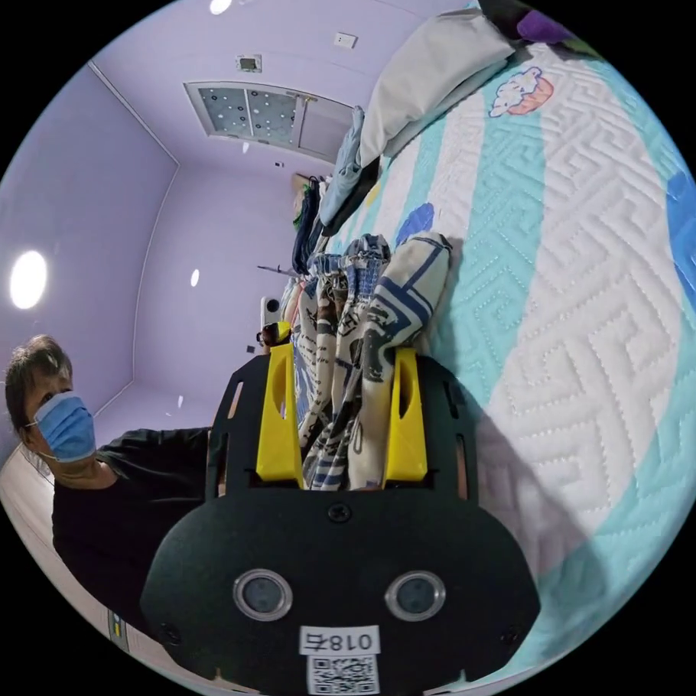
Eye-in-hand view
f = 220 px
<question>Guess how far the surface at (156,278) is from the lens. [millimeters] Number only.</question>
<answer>2065</answer>
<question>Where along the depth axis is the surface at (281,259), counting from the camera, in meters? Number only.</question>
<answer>2.39</answer>
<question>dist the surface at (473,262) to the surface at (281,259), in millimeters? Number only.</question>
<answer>2638</answer>
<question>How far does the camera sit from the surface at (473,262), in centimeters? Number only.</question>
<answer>11</answer>
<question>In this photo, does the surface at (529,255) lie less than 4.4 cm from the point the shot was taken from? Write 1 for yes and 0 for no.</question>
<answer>0</answer>
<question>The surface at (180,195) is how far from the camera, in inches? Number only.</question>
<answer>72</answer>
